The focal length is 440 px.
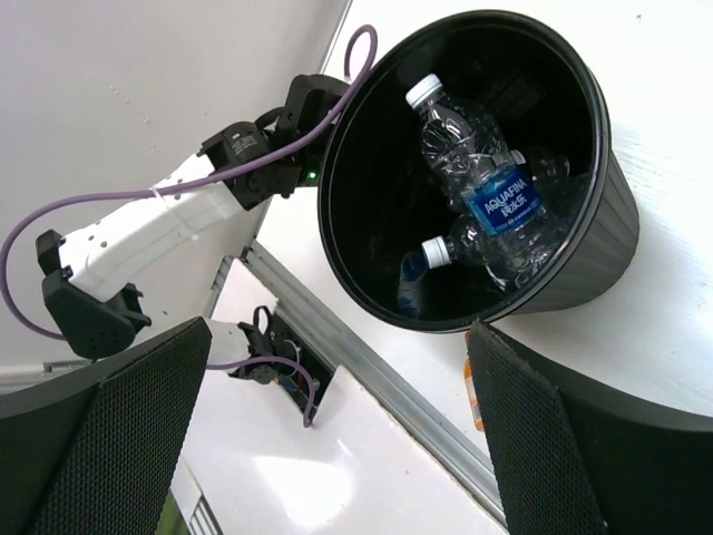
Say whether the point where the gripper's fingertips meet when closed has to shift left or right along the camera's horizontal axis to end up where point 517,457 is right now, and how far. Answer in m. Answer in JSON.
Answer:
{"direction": "right", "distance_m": 0.045}

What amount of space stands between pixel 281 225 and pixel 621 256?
628mm

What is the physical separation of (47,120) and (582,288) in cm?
77.8

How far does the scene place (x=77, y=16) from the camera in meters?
0.633

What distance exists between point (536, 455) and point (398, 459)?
1.916 feet

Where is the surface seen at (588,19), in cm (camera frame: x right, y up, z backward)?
(27.7, 30.4, -51.4)

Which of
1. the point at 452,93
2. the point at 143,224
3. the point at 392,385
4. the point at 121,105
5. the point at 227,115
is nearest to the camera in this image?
the point at 452,93

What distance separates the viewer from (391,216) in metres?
0.458

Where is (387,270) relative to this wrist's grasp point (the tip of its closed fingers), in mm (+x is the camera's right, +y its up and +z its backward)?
(36, 21, -283)

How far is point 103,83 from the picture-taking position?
69.2 cm

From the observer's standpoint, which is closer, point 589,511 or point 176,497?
point 589,511

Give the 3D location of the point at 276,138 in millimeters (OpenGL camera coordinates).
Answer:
(-82, 139, -447)

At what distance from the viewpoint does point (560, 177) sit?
44.4 cm

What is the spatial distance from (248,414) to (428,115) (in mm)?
717

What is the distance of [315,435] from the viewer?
2.453 feet

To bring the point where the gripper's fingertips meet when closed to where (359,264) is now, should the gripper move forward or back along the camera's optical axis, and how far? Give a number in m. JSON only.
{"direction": "forward", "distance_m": 0.249}

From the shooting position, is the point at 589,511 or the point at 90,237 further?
the point at 90,237

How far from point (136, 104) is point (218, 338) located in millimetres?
436

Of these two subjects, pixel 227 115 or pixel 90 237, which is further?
pixel 227 115

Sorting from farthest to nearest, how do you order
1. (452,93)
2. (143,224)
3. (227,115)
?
(227,115) → (143,224) → (452,93)

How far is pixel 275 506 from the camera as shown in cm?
80.6

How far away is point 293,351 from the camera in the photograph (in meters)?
0.773

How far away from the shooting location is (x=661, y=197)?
44.8 cm

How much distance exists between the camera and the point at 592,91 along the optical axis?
250mm

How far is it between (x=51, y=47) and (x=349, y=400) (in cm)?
69.3

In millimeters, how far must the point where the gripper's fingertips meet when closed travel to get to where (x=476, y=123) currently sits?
286

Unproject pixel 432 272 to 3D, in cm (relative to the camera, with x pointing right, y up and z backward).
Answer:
(8.1, 0.2, -46.9)
